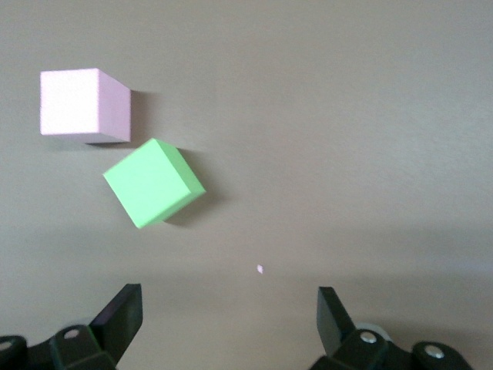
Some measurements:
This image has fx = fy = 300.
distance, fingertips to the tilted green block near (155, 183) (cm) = 14.6
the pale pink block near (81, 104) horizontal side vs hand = left
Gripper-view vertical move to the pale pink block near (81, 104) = up
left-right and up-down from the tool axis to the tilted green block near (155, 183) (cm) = 7.5 left; 5.7 up
